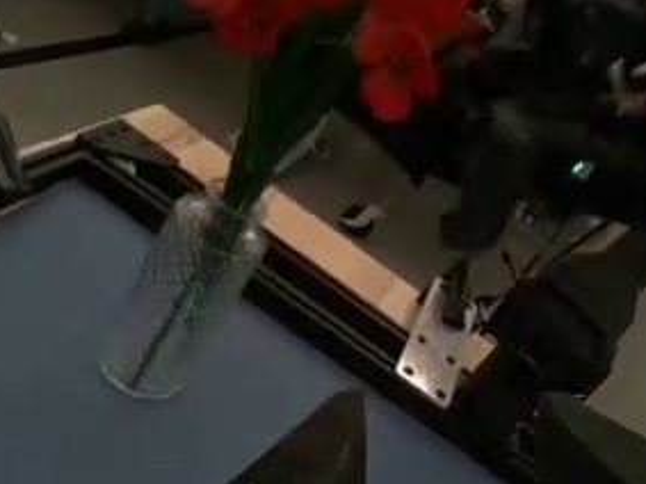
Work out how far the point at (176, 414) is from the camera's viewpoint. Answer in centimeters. 44.9 cm
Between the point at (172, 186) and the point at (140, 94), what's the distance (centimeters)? 229.3 cm
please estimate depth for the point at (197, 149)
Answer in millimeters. 697 mm
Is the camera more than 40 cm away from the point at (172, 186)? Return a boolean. true
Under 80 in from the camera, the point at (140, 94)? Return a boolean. false
